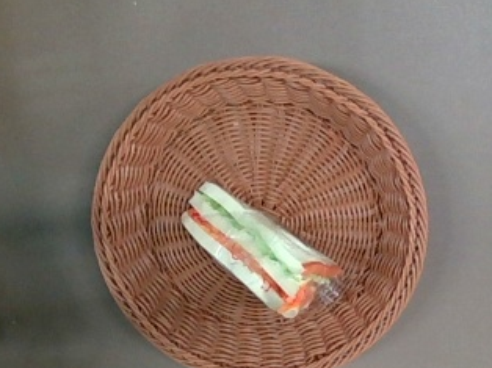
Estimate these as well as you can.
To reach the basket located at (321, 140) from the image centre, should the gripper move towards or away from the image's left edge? Away from
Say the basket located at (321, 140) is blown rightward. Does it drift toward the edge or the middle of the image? The edge
